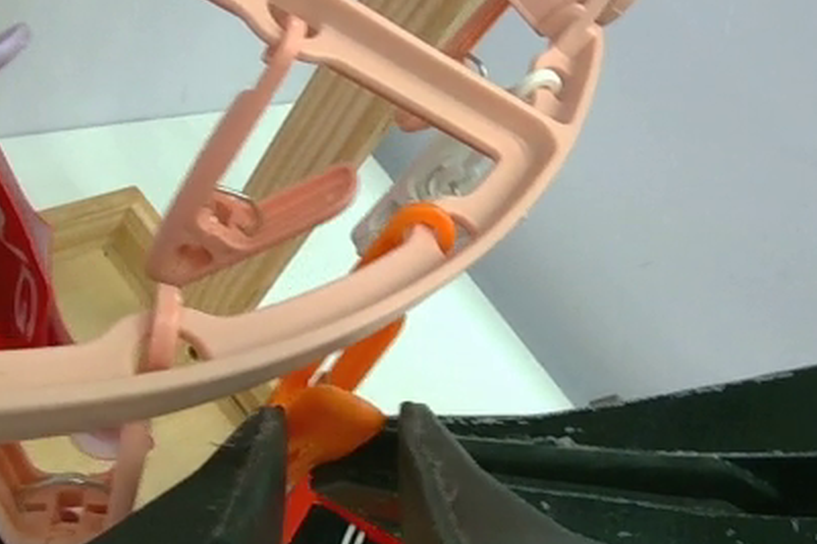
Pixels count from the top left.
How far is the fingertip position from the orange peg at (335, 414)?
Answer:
0.5 centimetres
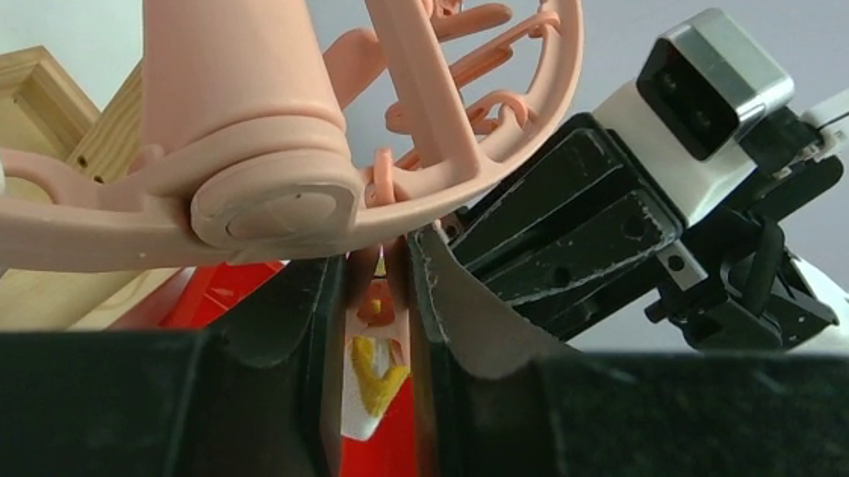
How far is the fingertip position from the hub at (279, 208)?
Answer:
6.7 centimetres
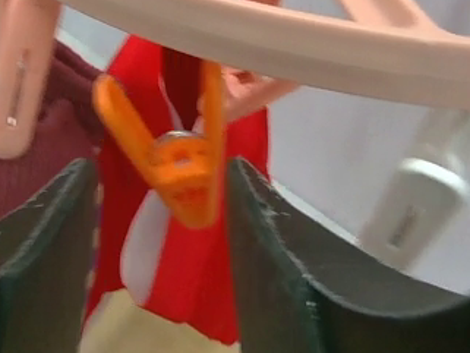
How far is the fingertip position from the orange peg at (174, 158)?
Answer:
1.6 centimetres
